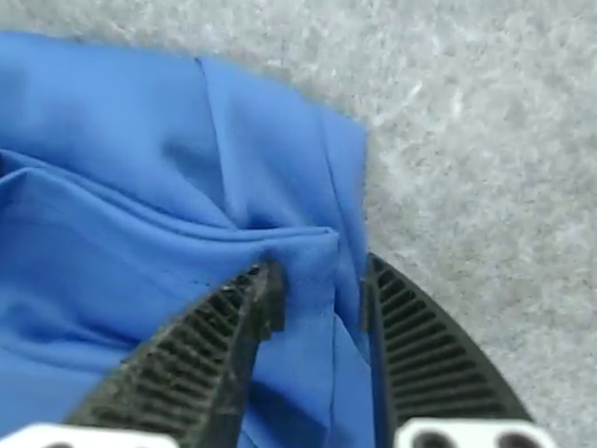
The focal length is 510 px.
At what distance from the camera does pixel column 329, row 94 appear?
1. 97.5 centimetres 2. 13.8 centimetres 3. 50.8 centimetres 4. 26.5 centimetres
2.
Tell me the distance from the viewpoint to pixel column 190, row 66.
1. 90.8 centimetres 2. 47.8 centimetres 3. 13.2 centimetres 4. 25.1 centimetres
3.
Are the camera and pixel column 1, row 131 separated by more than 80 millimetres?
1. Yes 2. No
1.
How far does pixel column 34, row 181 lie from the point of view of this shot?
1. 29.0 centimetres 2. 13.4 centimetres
2.
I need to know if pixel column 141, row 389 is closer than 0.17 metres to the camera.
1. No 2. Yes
2.
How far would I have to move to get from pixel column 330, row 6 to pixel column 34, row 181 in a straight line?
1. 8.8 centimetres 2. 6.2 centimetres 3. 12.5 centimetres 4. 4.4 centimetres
1.
